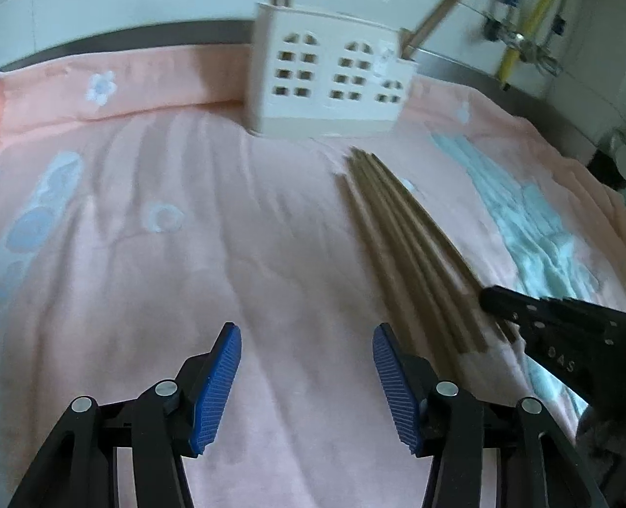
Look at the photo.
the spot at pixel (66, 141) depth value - 25.4 centimeters
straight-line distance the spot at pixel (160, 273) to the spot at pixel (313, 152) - 19.8 centimeters
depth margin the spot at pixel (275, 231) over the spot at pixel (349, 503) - 10.7 centimeters
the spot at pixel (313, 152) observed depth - 30.2 centimeters
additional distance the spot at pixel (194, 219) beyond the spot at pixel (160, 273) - 3.5 centimeters
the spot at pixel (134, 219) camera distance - 20.0 centimeters
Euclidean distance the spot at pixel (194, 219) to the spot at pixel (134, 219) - 4.9 centimeters
